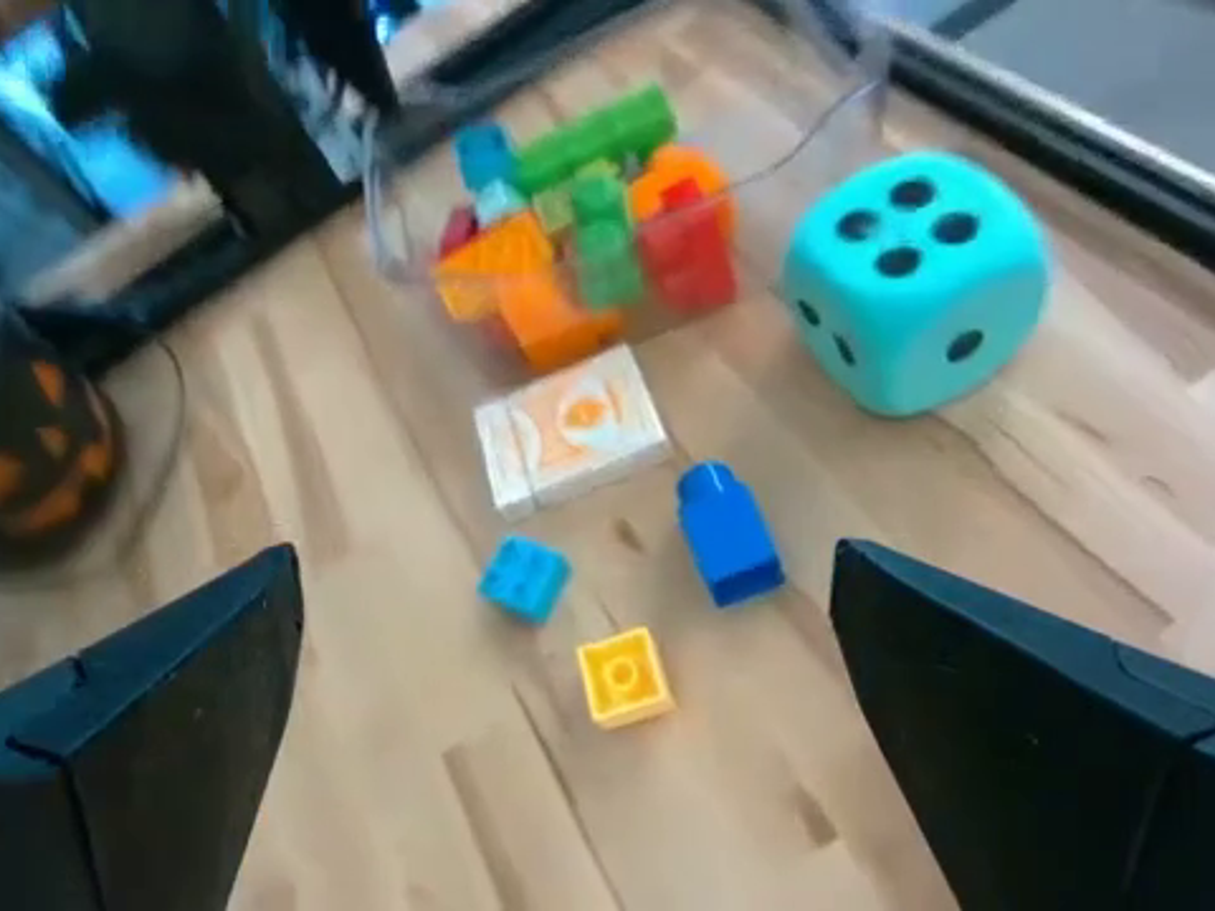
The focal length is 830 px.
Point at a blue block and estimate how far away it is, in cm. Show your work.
Pixel: (722, 522)
Endpoints: (699, 463), (750, 595)
Apparent size = sqrt((750 - 699)**2 + (595 - 463)**2) = 142 px
Real size ~ 6.2 cm
Distance = focal length * real size / apparent size = 830 * 6.2 / 142 = 36.2 cm
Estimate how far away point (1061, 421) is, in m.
0.349
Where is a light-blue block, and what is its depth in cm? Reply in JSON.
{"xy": [920, 261], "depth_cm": 32.6}
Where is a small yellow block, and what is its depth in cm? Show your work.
Pixel: (626, 684)
Endpoints: (609, 639), (636, 718)
Apparent size = sqrt((636 - 609)**2 + (718 - 639)**2) = 83 px
Real size ~ 3.5 cm
Distance = focal length * real size / apparent size = 830 * 3.5 / 83 = 35.0 cm
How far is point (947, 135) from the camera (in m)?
0.448
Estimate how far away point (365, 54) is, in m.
0.373
